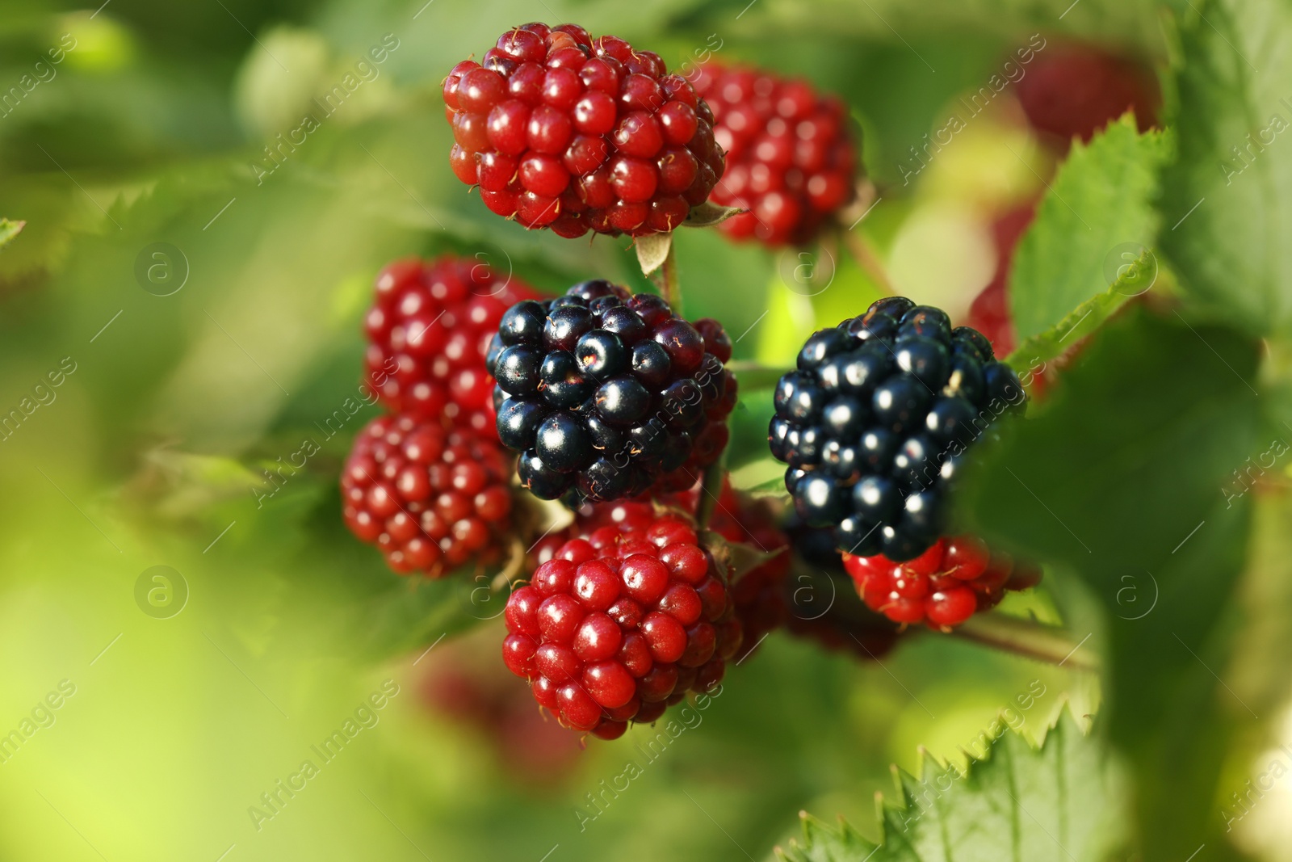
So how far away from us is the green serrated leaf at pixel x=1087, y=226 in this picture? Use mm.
118
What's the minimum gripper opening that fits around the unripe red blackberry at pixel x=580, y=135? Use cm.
1.5
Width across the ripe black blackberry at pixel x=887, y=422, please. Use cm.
1.6
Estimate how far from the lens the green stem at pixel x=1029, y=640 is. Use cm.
11.5
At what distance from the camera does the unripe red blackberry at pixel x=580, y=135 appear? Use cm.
9.8
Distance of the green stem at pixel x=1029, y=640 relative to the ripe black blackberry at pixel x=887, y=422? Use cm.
3.4
